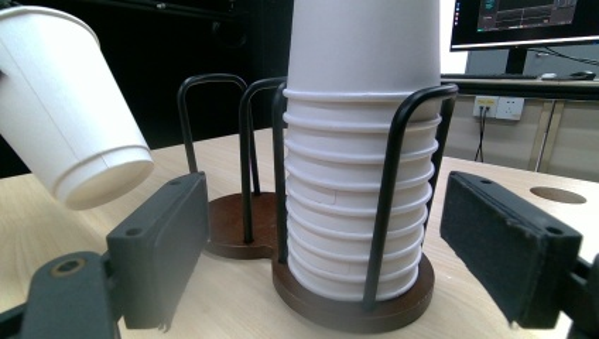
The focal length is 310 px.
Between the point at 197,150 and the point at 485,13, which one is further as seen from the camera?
the point at 485,13

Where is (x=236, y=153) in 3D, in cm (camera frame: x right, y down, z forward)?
(-10.3, -2.8, 51.4)

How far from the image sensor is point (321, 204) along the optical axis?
15.7 cm

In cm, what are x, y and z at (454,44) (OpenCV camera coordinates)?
(78.5, -63.3, 153.2)

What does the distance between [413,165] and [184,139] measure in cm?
18.0

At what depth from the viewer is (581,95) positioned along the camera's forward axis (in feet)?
3.385

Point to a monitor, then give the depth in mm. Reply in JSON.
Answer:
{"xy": [527, 21], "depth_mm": 1335}

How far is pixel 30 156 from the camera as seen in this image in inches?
7.22

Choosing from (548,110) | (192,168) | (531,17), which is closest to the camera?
(192,168)

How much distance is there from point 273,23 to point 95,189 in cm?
141.1

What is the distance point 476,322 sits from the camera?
0.555 feet

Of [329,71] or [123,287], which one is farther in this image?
[329,71]

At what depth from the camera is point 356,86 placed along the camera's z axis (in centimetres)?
13.3

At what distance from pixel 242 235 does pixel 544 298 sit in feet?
0.655

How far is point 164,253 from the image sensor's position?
68 mm

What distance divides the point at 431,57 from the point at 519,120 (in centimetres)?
132.8

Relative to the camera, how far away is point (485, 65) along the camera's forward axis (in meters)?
1.676

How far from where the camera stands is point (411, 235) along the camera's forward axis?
164mm
